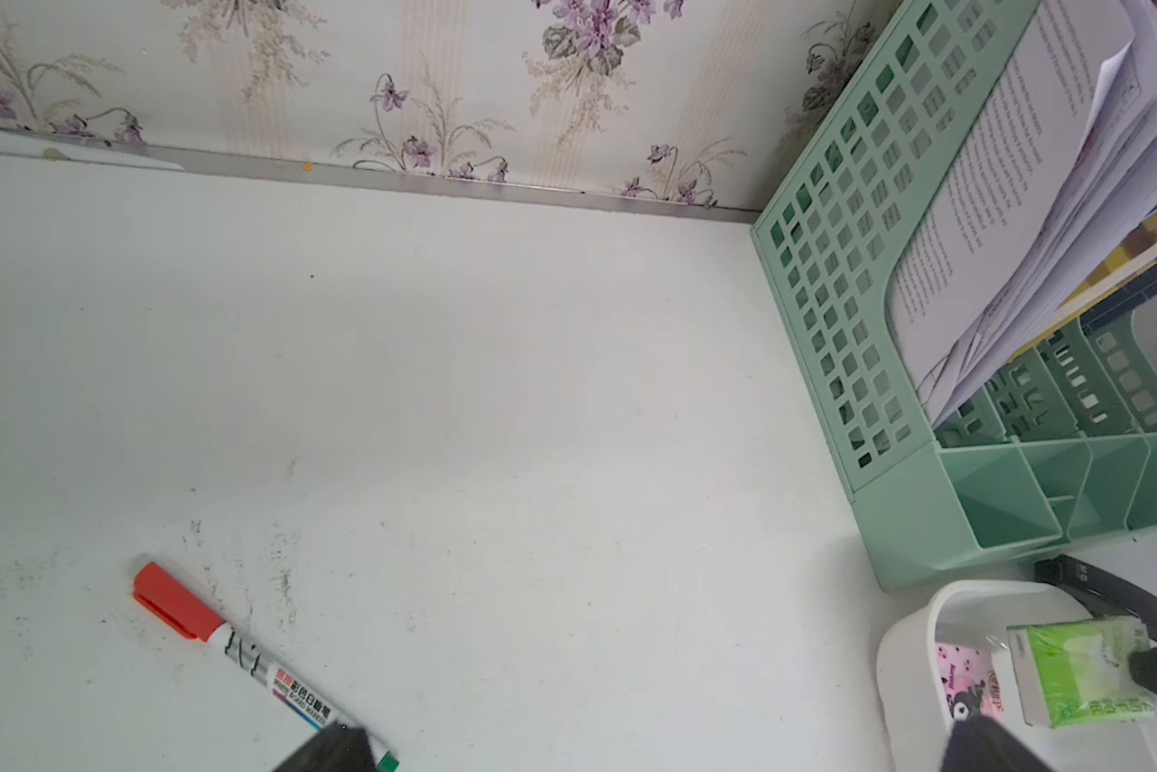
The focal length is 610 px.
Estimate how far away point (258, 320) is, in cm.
35.9
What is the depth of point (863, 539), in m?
0.445
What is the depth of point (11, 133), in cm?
36.4
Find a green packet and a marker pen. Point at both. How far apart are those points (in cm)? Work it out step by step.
Green packet: pixel (1068, 657), depth ≈ 36.7 cm
Marker pen: pixel (159, 589), depth ≈ 27.4 cm
Difference in the image plane ≈ 47.7 cm
Depth difference = 36.7 − 27.4 = 9.3 cm
Total distance = √(difference in the image plane² + depth difference²) = √(47.7² + 9.3²) = 48.6 cm
